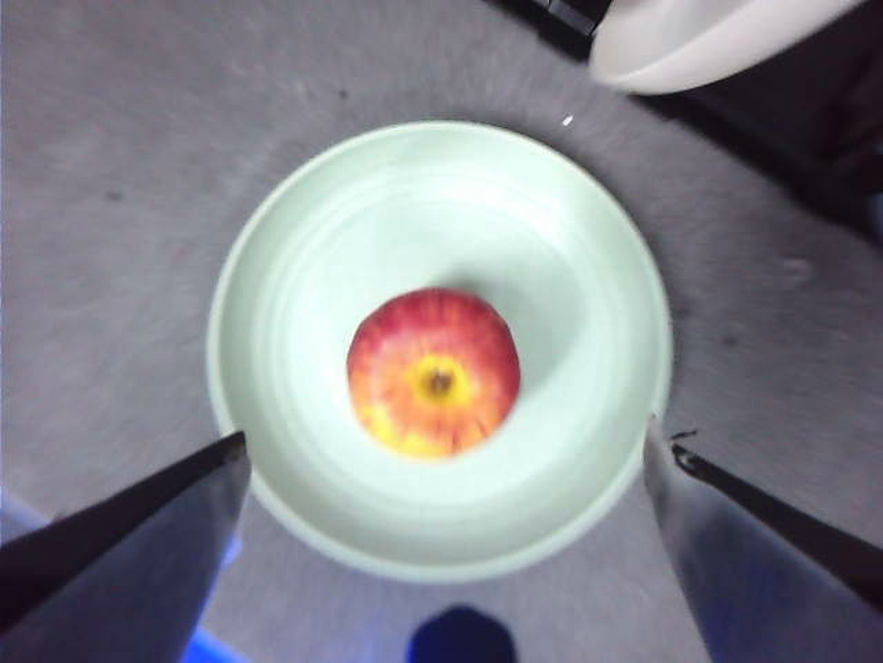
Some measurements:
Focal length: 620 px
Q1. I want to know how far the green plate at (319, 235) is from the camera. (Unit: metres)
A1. 0.293 metres.

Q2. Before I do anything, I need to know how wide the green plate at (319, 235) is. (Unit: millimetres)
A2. 203 millimetres.

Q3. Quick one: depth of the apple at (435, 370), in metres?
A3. 0.229 metres.

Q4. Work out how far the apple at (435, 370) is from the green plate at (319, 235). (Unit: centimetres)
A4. 10.4 centimetres.

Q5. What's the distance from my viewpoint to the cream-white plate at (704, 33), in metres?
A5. 0.169 metres.

